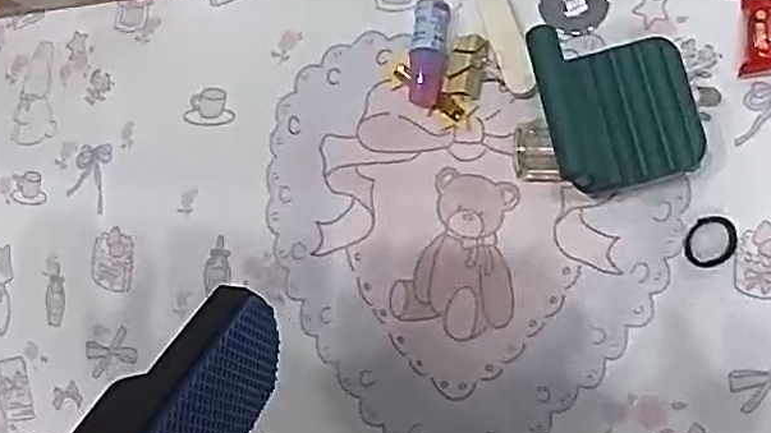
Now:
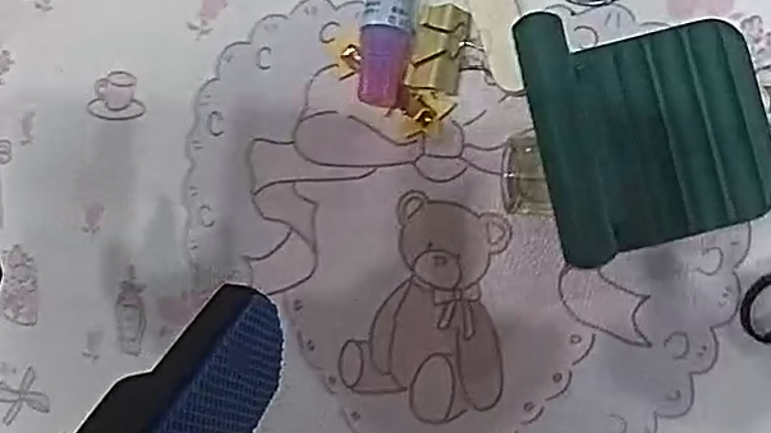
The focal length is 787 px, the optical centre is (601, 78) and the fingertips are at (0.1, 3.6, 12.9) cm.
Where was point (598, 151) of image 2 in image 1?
[581, 130]
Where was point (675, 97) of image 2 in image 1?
[633, 93]
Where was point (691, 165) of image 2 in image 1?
[646, 141]
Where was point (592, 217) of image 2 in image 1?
[578, 178]
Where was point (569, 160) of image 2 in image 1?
[562, 135]
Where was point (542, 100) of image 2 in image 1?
[544, 89]
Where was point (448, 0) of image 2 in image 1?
[472, 31]
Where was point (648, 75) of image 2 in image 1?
[614, 77]
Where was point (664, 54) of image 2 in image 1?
[624, 62]
